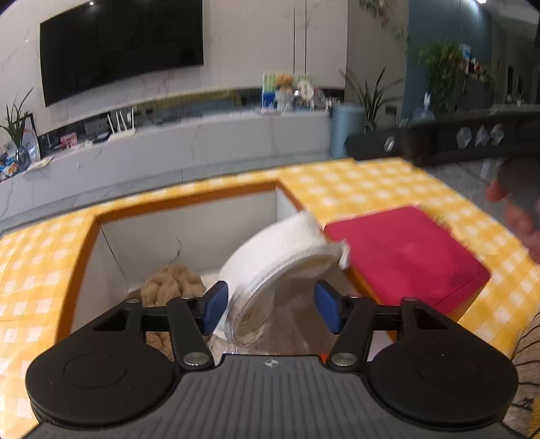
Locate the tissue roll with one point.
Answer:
(284, 243)

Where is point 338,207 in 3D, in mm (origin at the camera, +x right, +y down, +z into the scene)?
(115, -30, 426)

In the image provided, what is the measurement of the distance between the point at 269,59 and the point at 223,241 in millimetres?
1720

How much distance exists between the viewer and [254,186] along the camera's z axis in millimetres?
268

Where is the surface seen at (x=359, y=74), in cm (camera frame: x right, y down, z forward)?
(74.5, -128.7, 178.1)

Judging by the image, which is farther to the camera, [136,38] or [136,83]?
[136,83]

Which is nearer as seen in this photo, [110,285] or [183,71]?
[110,285]

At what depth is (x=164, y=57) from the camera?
1.214 m

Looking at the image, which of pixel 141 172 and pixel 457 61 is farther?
pixel 457 61

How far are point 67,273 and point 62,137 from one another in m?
1.725

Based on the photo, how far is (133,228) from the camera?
0.246 m

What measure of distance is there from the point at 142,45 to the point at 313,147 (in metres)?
1.395

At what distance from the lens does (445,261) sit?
0.158 m

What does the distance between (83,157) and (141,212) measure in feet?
4.976

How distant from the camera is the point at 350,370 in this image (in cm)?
5.5

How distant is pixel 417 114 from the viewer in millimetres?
2059

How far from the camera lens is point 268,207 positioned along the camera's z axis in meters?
0.286

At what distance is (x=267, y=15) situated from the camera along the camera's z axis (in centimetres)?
131.2
